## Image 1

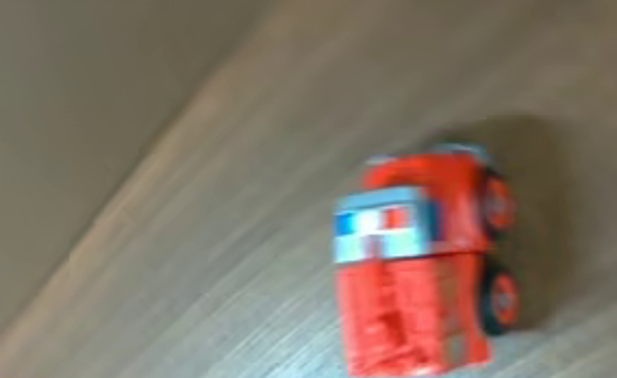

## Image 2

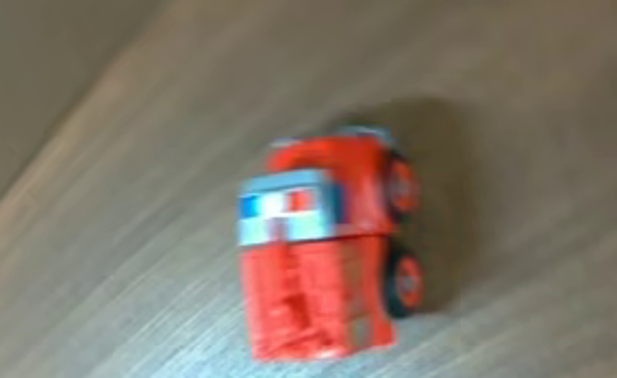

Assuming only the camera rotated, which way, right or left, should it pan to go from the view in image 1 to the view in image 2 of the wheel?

Right

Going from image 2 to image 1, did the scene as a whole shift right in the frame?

Yes

